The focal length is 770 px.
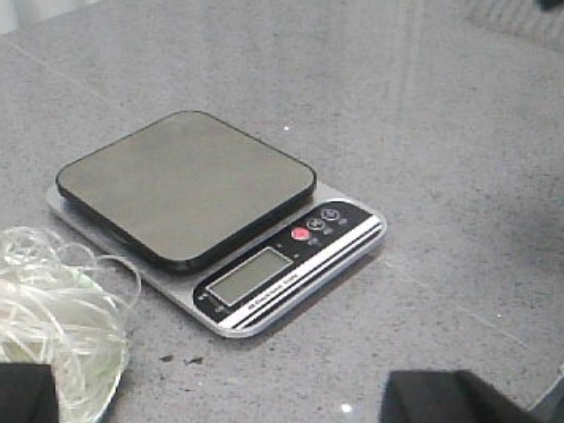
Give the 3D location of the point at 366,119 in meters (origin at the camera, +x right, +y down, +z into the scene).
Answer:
(0.070, -0.076, 0.656)

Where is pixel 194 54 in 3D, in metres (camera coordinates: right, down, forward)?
(-0.086, -0.153, 0.758)

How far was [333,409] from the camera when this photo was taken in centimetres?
41.3

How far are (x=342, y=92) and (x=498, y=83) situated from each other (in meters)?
0.14

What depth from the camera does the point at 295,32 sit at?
79.4cm

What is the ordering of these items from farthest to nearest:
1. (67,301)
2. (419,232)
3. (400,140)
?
(400,140) → (419,232) → (67,301)

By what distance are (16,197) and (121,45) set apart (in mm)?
264

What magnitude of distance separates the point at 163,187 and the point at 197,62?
0.868 feet

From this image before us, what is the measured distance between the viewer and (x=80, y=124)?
653mm

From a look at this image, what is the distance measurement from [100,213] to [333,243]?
0.15 meters

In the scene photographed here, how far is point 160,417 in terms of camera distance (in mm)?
407

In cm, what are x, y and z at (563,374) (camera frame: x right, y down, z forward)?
(15.3, 8.9, 43.7)

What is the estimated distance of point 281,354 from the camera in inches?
17.50

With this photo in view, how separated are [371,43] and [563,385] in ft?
1.40

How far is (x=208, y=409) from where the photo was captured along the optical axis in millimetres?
412

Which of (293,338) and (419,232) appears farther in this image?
(419,232)

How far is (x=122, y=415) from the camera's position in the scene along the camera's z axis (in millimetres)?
407

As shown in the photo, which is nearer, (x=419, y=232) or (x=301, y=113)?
(x=419, y=232)

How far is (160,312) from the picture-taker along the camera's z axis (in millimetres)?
468

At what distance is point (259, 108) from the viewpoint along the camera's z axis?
2.205 feet

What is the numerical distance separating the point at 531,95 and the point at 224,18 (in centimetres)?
32.5

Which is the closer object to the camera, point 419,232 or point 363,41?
point 419,232

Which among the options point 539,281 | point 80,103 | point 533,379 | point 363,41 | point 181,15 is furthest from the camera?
point 181,15
